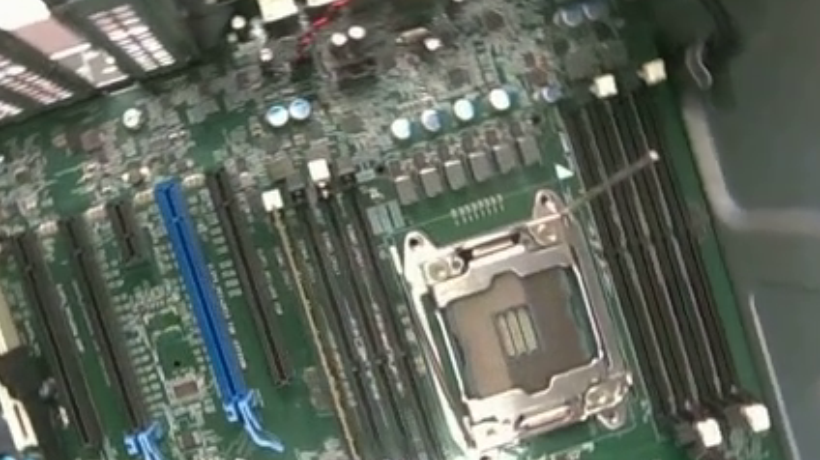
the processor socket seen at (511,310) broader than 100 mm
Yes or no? No.
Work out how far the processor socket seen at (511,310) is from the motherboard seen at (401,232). 55 mm.
